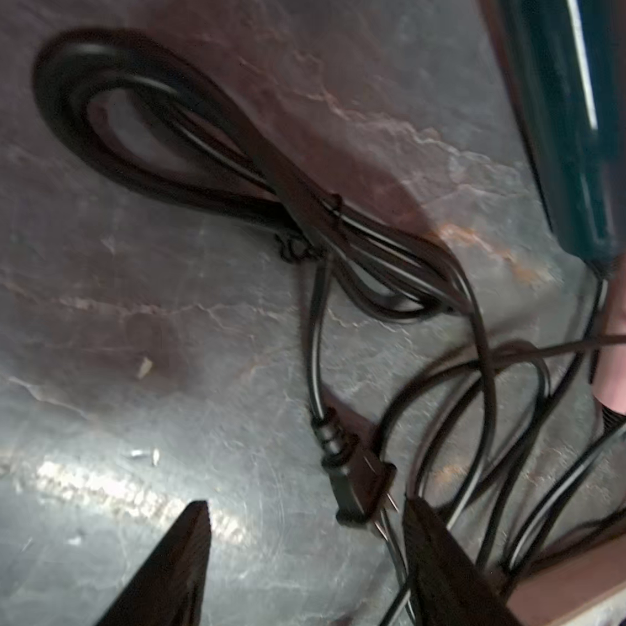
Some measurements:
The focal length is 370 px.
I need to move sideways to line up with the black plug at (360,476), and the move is 0.020 m right.
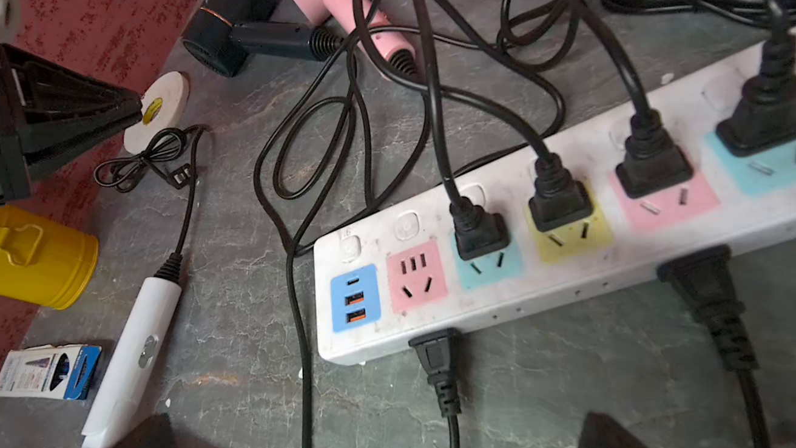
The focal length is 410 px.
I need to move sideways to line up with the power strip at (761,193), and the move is 0.157 m right.
